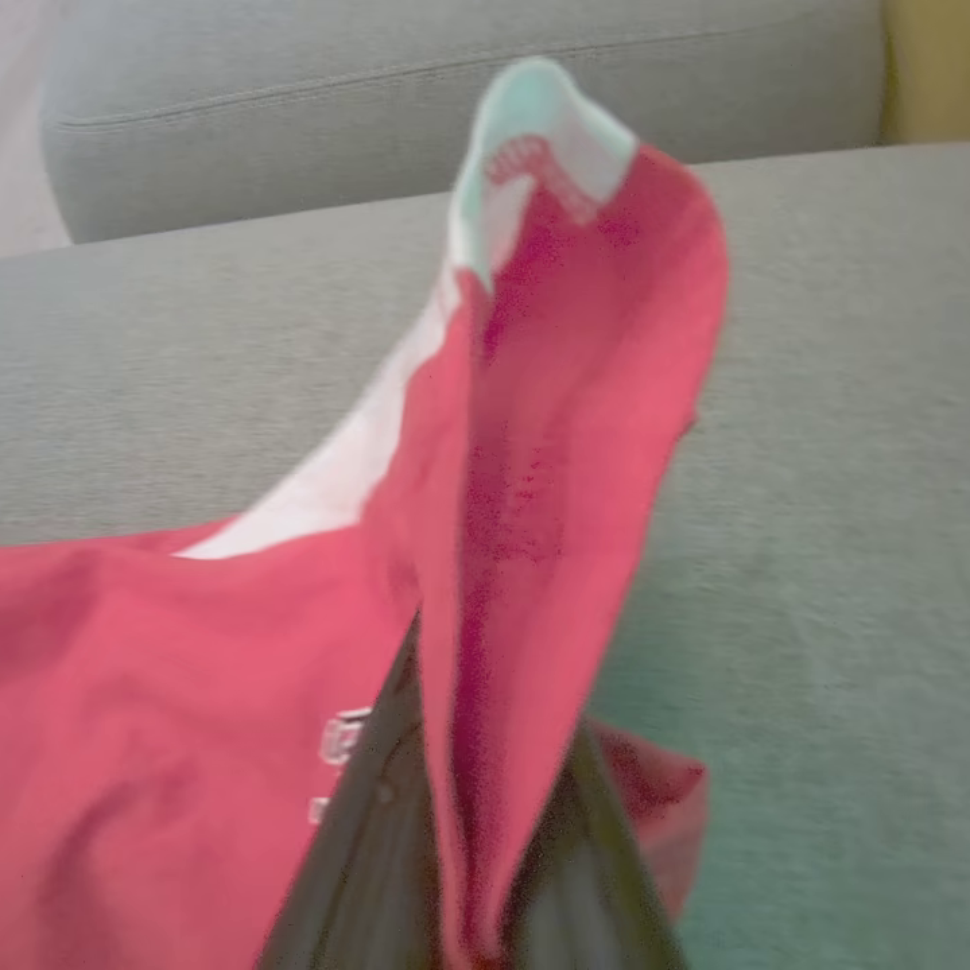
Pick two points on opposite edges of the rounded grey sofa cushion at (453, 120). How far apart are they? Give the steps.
Actual span ≈ 53.6 cm
Opposite edges: (42, 120), (877, 120)
Span in the image = 877 - 42 = 835 px
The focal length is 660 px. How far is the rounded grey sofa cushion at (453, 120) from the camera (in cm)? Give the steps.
Distance from the camera = focal length × actual span / span in the image = 660 × 53.6 / 835 = 42.4 cm
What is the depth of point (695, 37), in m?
0.36
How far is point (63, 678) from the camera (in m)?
0.17
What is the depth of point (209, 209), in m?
0.44
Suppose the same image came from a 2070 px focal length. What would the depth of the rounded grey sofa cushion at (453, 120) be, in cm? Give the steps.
Distance from the camera = focal length × actual span / span in the image = 2070 × 53.6 / 835 = 132.9 cm
